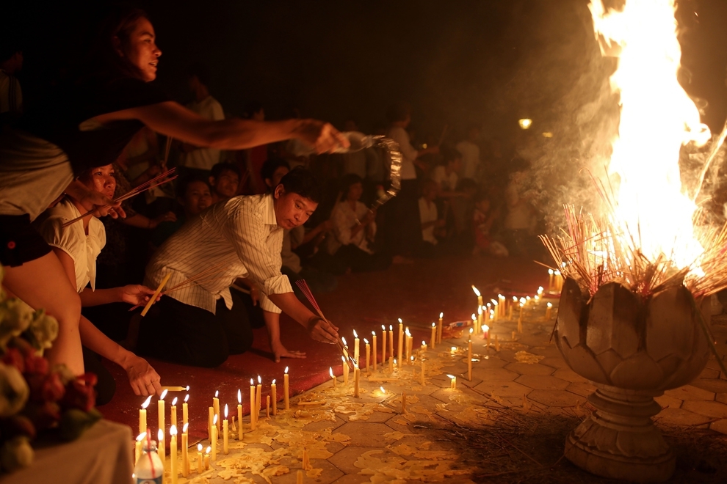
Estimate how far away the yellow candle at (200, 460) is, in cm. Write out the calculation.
Opposite edges: (199, 443), (199, 473)
Real size ≈ 13.7 cm
Size in the image = 473 − 443 = 30 px
Focal length ≈ 610 px
Depth = focal length × real size / size in the image = 610 × 13.7 / 30 = 278.6 cm
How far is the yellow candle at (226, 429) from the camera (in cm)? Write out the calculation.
Opposite edges: (225, 404), (225, 454)
Real size ≈ 24.0 cm
Size in the image = 454 − 404 = 50 px
Depth = focal length × real size / size in the image = 610 × 24.0 / 50 = 292.8 cm
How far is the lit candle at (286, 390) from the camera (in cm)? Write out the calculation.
Opposite edges: (285, 366), (286, 409)
Real size ≈ 24.6 cm
Size in the image = √((286 − 285)² + (409 − 366)²) = 43 px
Depth = focal length × real size / size in the image = 610 × 24.6 / 43 = 349.0 cm
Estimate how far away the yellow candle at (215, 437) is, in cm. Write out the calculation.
Opposite edges: (214, 414), (214, 461)
Real size ≈ 21.9 cm
Size in the image = 461 − 414 = 47 px
Depth = focal length × real size / size in the image = 610 × 21.9 / 47 = 284.2 cm
